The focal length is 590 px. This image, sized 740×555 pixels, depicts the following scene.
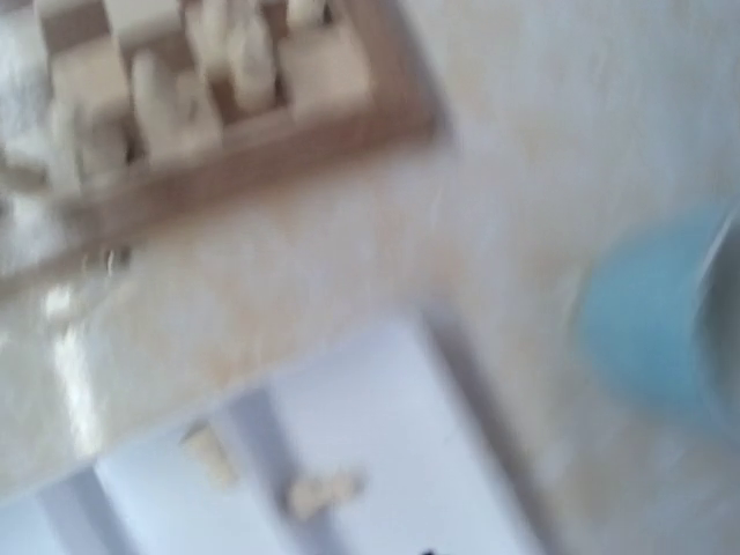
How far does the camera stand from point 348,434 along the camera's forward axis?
0.803ft

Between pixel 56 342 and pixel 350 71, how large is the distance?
0.568 feet

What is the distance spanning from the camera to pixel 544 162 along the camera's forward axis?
26.6cm

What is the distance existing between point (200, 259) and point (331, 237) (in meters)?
0.06

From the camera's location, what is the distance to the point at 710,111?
0.28 m

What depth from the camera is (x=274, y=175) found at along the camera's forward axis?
231 millimetres

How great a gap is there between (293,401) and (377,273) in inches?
2.58

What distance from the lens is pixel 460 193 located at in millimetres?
261

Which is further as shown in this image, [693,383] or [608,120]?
[608,120]

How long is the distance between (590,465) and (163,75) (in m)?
0.25

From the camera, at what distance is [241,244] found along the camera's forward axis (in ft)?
0.82

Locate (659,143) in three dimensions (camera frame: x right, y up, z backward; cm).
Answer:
(14.7, 6.7, -27.2)

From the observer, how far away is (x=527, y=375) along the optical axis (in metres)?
0.26

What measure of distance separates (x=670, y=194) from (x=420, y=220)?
0.418 feet

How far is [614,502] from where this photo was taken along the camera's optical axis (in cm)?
25.2

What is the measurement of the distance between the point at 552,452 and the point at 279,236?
0.15 m

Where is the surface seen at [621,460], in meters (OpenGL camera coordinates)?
(0.119, -0.085, -0.254)

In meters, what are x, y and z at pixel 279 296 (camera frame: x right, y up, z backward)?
(-0.036, -0.008, -0.251)

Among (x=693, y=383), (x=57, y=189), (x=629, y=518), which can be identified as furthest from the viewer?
(x=629, y=518)

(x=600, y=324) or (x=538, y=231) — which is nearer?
(x=600, y=324)

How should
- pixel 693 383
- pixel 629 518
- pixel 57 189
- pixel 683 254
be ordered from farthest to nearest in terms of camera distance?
pixel 629 518 > pixel 57 189 > pixel 683 254 > pixel 693 383

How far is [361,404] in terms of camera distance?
0.809 feet
